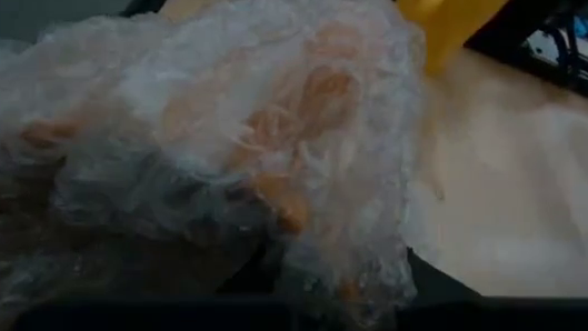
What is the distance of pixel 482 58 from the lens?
471mm

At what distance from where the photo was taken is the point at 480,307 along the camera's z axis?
35mm

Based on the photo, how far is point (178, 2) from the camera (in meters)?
0.313

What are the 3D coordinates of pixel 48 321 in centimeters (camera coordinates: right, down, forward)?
(-2.4, 1.5, 3.5)

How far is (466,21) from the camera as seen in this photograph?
315mm

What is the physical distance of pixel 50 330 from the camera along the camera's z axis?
0.035m

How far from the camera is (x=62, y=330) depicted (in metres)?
0.035

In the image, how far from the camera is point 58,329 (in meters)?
0.035

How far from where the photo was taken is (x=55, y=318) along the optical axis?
35 millimetres

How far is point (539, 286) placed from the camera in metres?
0.255

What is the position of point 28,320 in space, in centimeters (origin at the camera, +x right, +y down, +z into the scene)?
(-2.6, 1.5, 3.5)
